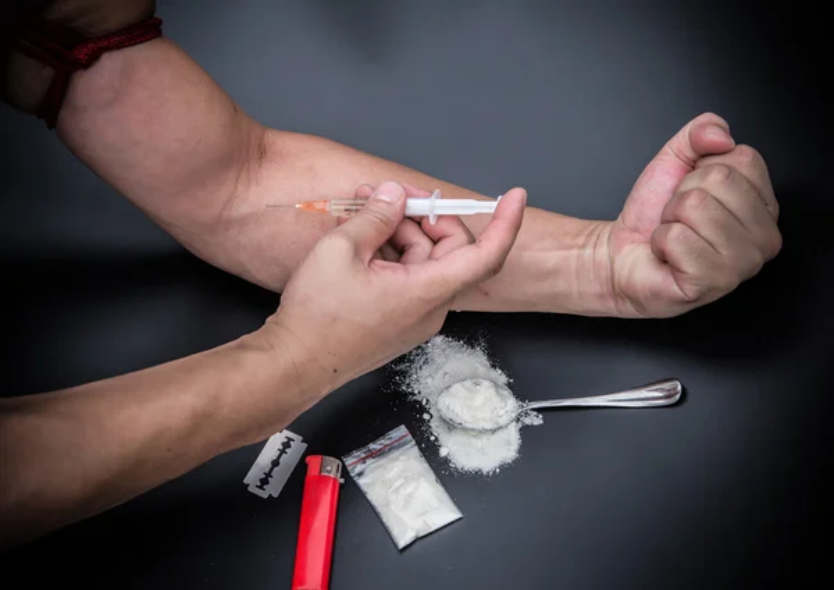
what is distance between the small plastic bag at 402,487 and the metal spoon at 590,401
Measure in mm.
Roughly 131 millimetres in a straight line.
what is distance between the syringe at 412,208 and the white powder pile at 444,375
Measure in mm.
Roughly 118 millimetres in a straight line.
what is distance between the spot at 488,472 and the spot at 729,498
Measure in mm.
Roughly 145 millimetres in a straight line.
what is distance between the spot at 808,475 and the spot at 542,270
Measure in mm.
Roughly 212 millimetres in a straight line.
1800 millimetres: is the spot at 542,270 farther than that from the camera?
No.
